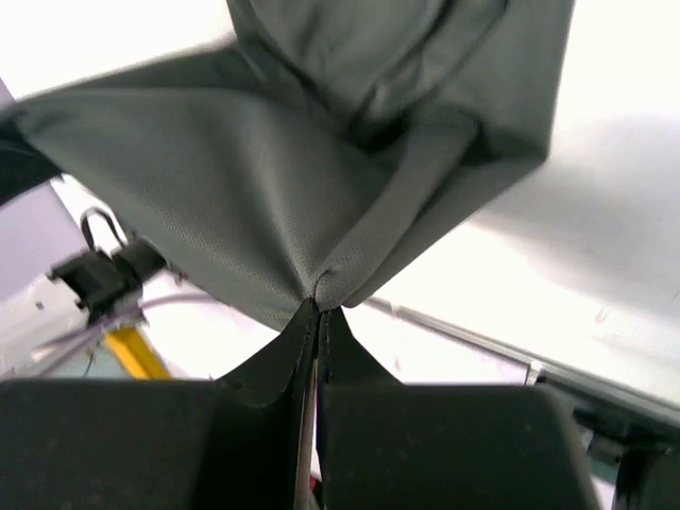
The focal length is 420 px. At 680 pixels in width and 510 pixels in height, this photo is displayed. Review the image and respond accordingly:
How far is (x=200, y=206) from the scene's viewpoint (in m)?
0.17

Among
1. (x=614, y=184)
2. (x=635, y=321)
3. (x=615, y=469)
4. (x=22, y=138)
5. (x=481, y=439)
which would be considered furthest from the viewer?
(x=615, y=469)

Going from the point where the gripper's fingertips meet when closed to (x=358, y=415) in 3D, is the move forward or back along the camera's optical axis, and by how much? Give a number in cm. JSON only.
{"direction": "back", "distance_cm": 11.7}

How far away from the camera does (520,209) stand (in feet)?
0.84

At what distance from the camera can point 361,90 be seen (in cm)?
25.6

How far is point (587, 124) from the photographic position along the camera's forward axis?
8.13 inches

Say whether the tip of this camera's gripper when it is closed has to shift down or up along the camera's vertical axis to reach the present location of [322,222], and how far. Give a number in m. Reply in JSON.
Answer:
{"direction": "up", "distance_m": 0.032}

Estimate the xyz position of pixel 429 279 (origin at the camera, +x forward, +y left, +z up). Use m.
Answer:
(0.337, -0.072, -0.015)

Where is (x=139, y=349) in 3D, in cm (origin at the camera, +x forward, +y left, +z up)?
(100.2, 48.6, -21.2)

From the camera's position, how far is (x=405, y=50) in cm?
22.6

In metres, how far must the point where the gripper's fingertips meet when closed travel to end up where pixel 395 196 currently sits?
0.06

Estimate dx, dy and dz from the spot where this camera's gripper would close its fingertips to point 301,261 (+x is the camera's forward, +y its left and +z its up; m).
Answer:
(0.001, 0.008, 0.016)

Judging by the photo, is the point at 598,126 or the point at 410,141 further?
the point at 410,141

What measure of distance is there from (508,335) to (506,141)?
0.16 m

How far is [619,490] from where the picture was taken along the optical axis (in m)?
0.28

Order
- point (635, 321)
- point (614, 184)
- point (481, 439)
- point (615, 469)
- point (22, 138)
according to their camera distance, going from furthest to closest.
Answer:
1. point (615, 469)
2. point (635, 321)
3. point (614, 184)
4. point (22, 138)
5. point (481, 439)

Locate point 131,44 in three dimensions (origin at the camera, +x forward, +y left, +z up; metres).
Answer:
(0.377, 0.192, 0.199)

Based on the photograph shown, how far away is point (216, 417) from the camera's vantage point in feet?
0.11

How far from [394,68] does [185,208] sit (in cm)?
14.6

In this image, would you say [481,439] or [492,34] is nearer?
[481,439]

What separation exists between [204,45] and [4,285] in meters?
0.65

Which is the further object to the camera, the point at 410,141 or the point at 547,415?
the point at 410,141

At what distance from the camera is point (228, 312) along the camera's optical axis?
0.61m

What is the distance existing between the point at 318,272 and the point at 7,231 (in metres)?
0.79

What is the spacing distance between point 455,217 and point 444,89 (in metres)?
0.08

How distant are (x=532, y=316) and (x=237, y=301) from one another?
0.23 m

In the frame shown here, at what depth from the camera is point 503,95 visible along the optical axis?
21.8 centimetres
